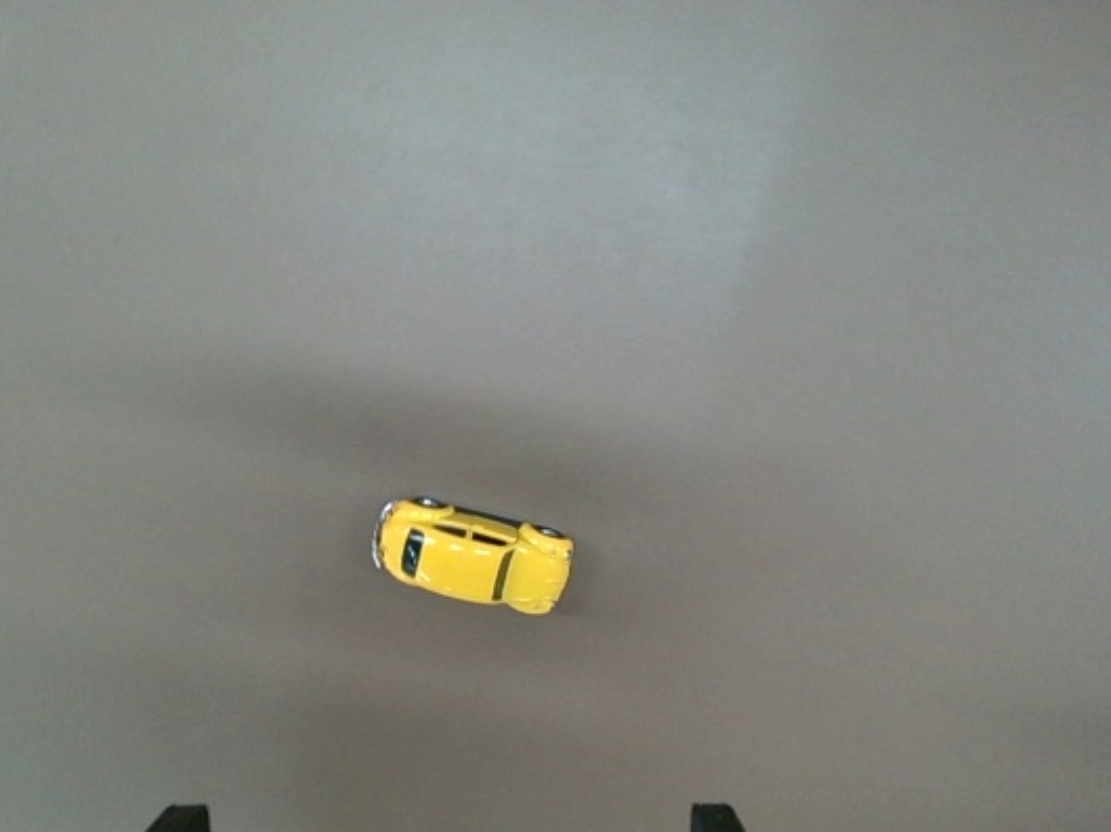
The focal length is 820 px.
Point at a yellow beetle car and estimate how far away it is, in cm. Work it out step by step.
Location: (452, 551)
Opposite edges: (376, 532), (568, 579)
Size in the image = √((568 − 376)² + (579 − 532)²) = 198 px
Physical size ≈ 10.9 cm
Depth = focal length × physical size ÷ size in the image = 820 × 10.9 ÷ 198 = 45.1 cm
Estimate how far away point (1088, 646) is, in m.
0.478
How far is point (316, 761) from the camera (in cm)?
50.4
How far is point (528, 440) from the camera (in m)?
0.448
